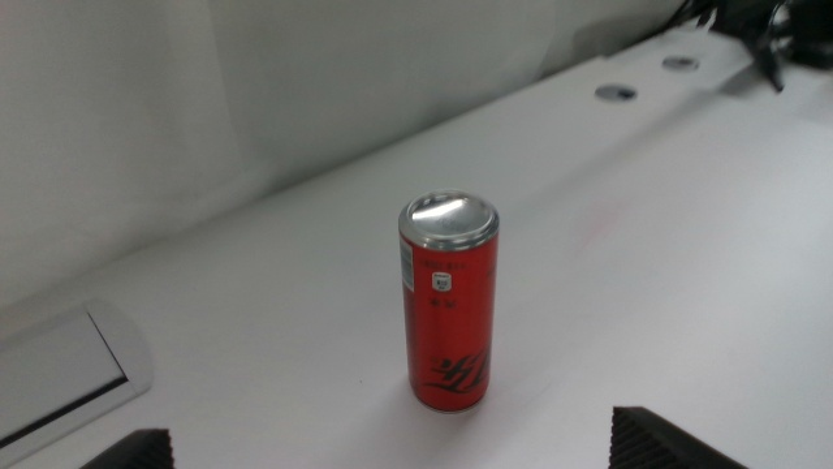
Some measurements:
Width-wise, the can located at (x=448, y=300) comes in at 50 mm.
